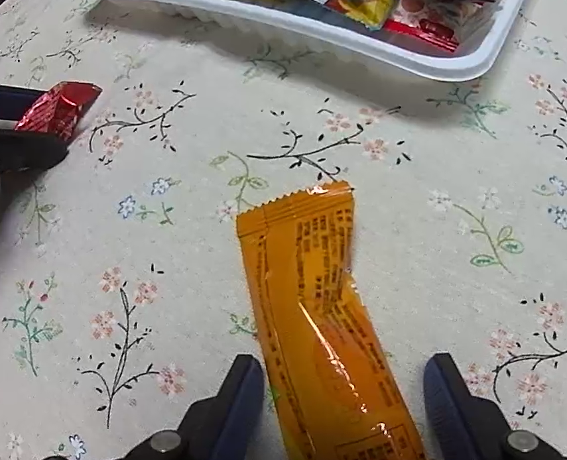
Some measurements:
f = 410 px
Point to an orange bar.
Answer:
(341, 379)
